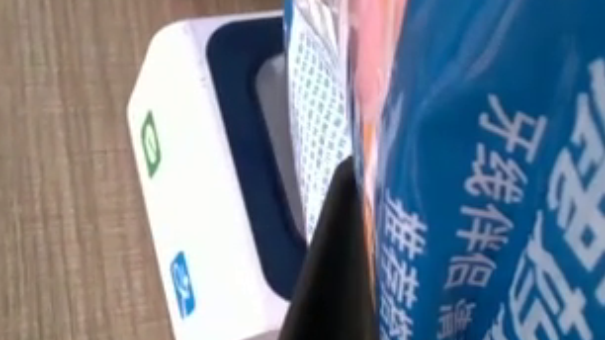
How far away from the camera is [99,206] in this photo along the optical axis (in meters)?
0.209

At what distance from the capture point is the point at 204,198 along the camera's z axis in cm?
16.7

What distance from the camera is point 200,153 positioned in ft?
0.553

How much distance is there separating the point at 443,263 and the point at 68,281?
158mm

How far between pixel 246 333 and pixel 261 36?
0.082 m

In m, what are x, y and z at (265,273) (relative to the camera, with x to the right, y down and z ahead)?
(-0.008, 0.025, 0.154)

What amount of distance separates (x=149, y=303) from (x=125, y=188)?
0.039m

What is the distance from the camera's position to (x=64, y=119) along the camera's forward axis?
218mm

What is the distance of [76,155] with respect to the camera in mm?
214

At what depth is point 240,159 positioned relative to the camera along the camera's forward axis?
0.166 m

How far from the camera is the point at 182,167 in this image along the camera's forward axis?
0.176m

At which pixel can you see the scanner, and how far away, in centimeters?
[196,232], 17.0 centimeters

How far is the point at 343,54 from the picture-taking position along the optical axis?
100 millimetres

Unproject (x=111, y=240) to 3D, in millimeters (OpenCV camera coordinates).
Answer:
(-59, 22, 205)
